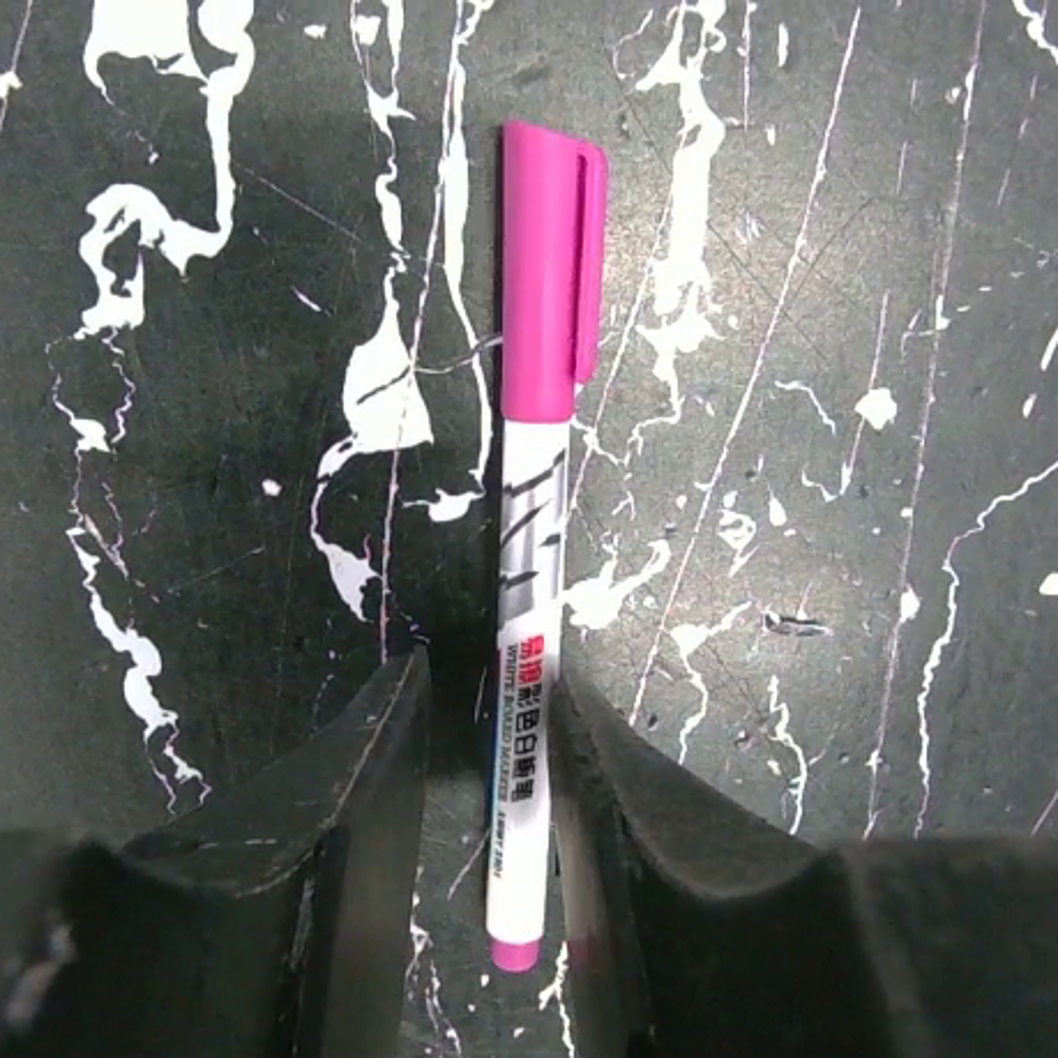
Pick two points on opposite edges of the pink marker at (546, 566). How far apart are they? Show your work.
Real span ≈ 13.8 cm
Edges: (538, 951), (556, 133)
Span in the image = sqrt((556 - 538)^2 + (951 - 133)^2) = 818 px
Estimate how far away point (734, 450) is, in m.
0.148
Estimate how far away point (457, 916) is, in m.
0.170
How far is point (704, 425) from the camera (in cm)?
14.6
